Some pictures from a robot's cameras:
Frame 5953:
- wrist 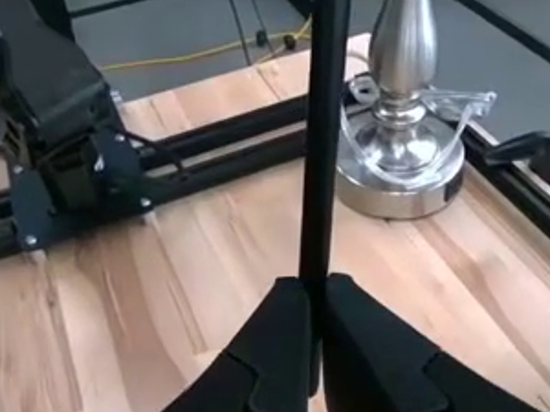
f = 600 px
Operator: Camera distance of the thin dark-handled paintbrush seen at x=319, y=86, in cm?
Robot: ~9.3 cm
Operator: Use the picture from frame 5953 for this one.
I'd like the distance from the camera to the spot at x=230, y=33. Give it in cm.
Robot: ~246.2 cm
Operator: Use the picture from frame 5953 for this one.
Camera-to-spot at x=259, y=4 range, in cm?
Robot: ~263.4 cm
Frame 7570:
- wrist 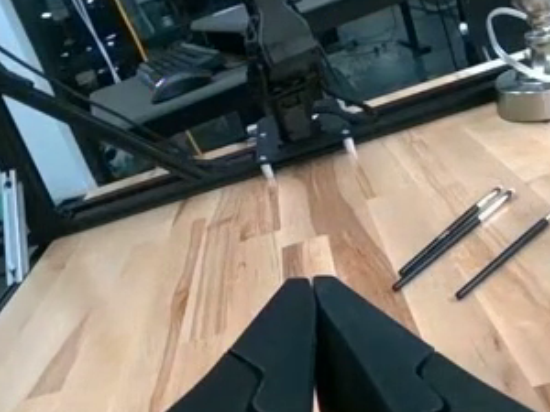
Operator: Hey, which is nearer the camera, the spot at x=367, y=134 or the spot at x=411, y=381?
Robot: The spot at x=411, y=381
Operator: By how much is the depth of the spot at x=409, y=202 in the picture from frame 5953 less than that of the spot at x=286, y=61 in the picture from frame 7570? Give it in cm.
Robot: 16.4 cm
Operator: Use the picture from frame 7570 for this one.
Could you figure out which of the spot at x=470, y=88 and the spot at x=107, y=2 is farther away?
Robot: The spot at x=107, y=2
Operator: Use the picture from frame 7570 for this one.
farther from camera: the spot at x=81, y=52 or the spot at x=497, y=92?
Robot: The spot at x=81, y=52
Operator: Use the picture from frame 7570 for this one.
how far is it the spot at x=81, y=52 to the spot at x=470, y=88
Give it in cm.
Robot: ~320.3 cm
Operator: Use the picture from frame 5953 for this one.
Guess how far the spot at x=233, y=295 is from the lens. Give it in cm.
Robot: ~49.6 cm
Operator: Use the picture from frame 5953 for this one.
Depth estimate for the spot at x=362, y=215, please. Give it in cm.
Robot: ~55.2 cm
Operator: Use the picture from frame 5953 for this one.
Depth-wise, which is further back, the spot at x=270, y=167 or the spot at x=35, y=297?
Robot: The spot at x=270, y=167
